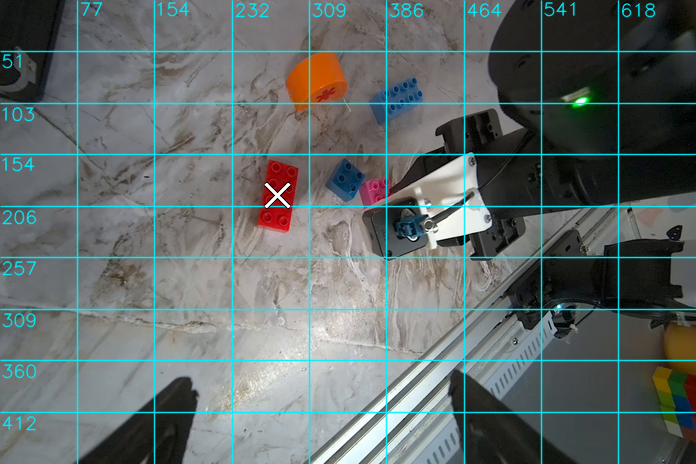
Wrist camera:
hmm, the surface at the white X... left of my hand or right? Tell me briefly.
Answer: Easy: left.
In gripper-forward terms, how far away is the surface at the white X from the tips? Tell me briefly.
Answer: 19 cm from the fingertips.
